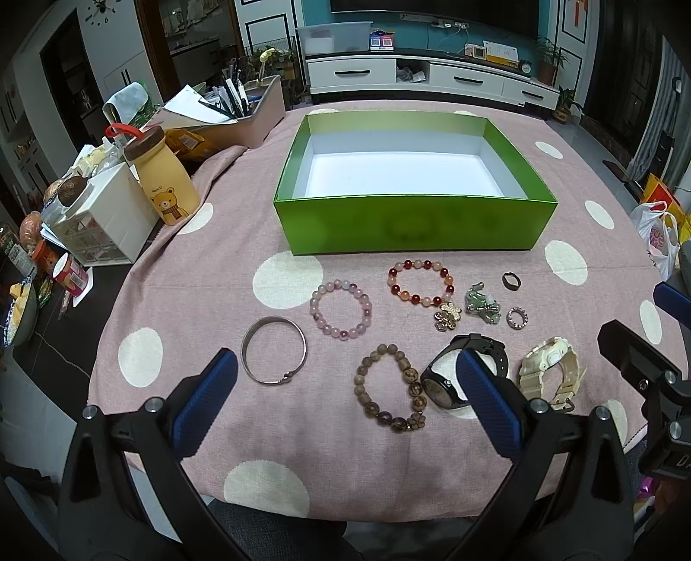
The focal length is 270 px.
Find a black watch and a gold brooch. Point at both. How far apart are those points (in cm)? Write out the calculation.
Black watch: at (440, 390), depth ≈ 16.6 cm
Gold brooch: at (447, 316), depth ≈ 21.3 cm
Offset across the image ≈ 5.0 cm
Depth offset = 21.3 - 16.6 = 4.7 cm
Straight-line distance = √(offset across the image² + depth offset²) = √(5.0² + 4.7²) = 6.9 cm
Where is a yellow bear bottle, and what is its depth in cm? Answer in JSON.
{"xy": [166, 184], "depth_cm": 28.3}
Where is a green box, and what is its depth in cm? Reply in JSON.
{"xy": [366, 180], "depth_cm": 33.7}
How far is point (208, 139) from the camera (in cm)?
38.5
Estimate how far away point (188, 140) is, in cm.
34.6
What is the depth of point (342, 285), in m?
0.245
